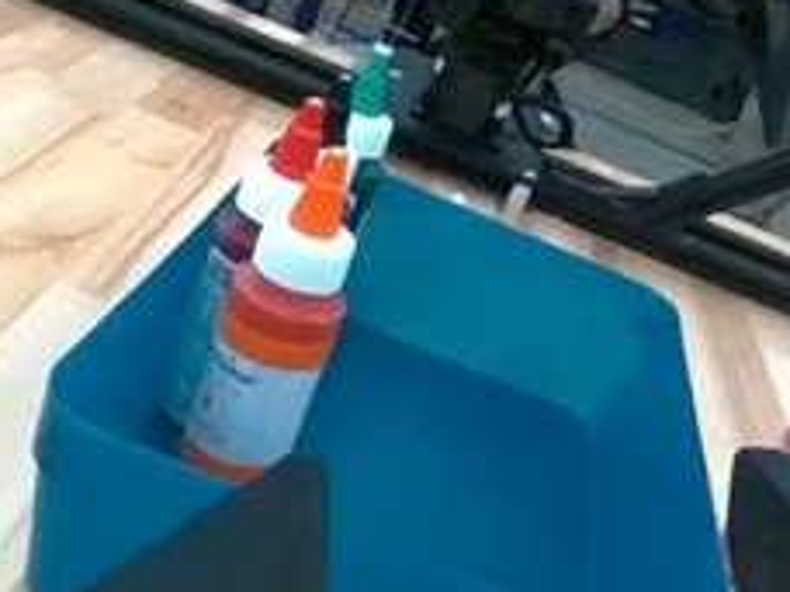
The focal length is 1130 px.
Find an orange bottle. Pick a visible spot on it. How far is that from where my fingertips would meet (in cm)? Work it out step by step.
Where the fingertips would meet: at (540, 507), depth ≈ 11.0 cm
Orange bottle: at (278, 323), depth ≈ 32.4 cm
Forward = object depth − fingertip depth = 32.4 − 11.0 = 21.4 cm
Right of the fingertips ≈ -5.6 cm
Down from the fingertips ≈ -1.5 cm
Distance = √(forward² + right² + down²) = √(21.4² + (-5.6)² + (-1.5)²) = 22.2 cm
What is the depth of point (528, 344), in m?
0.506
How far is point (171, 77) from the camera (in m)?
0.689
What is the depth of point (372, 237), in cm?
49.5
